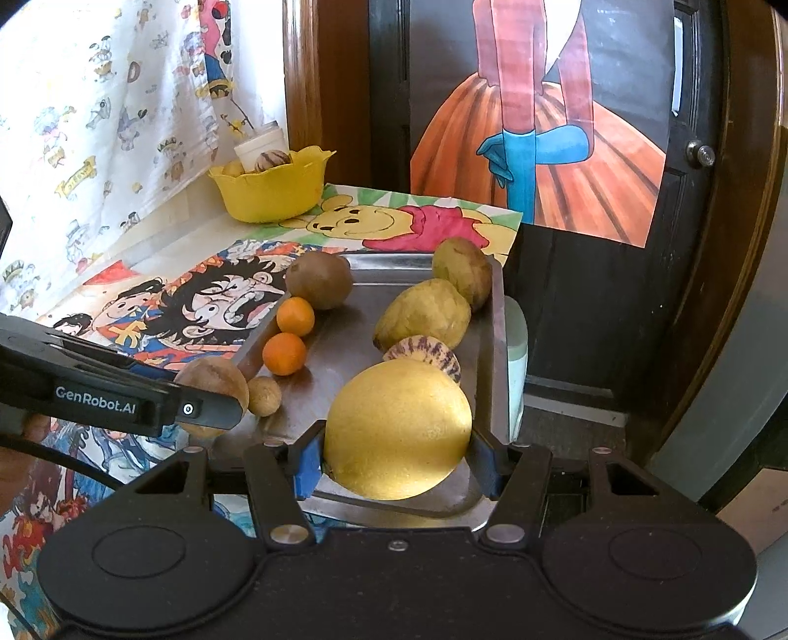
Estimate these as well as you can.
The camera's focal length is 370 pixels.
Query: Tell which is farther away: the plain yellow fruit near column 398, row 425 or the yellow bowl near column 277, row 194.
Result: yellow bowl
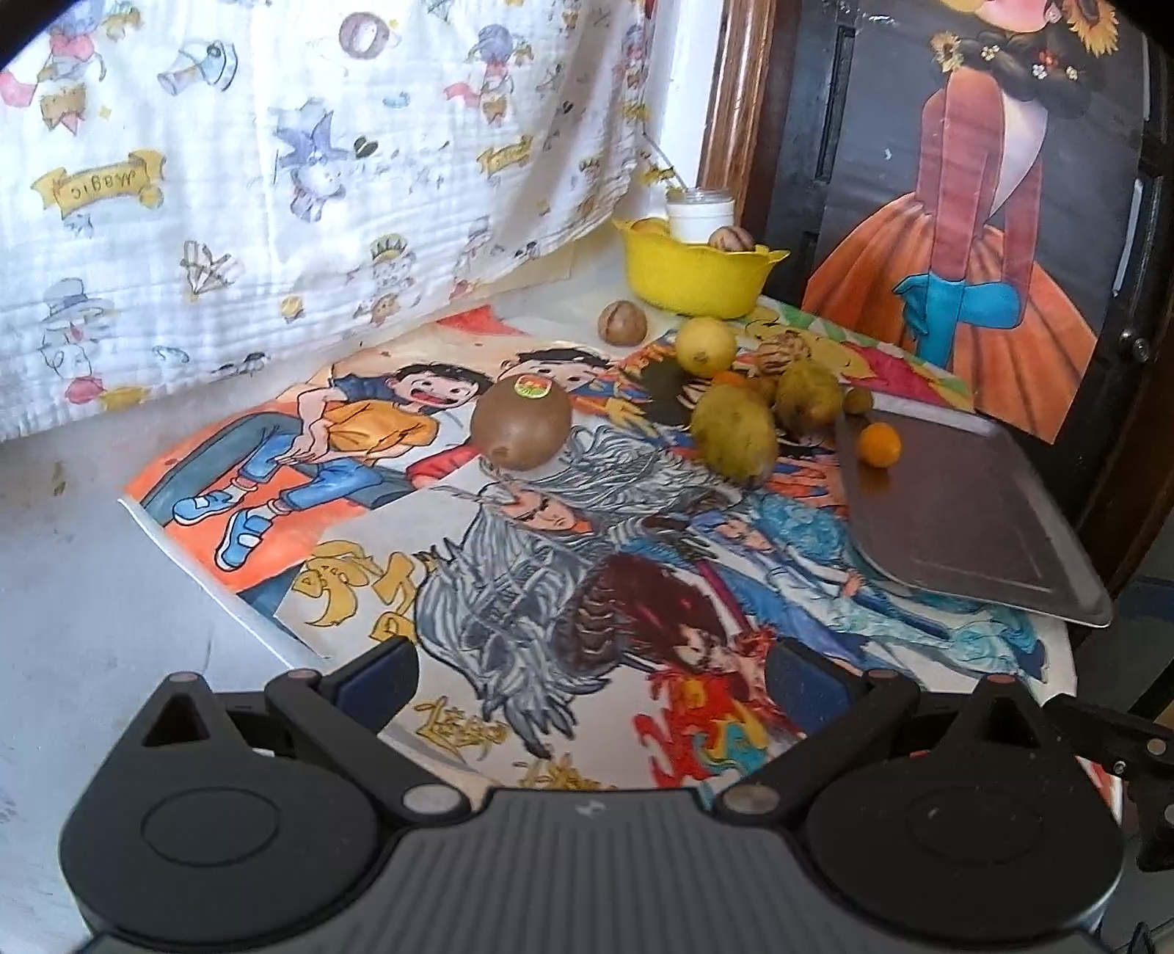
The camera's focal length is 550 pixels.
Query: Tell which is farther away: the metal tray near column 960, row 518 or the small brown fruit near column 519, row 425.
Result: metal tray
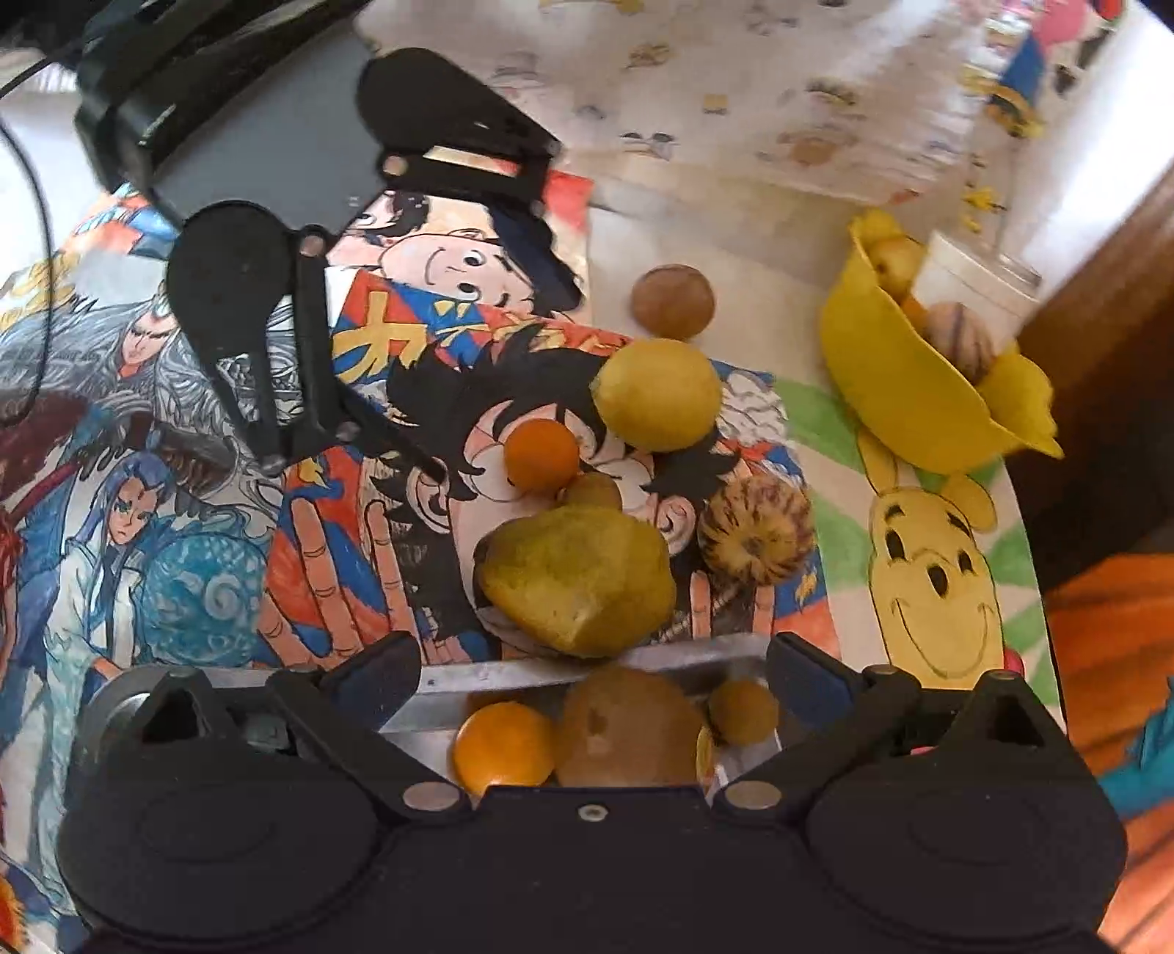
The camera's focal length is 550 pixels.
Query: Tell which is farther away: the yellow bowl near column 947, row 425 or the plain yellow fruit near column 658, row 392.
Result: yellow bowl
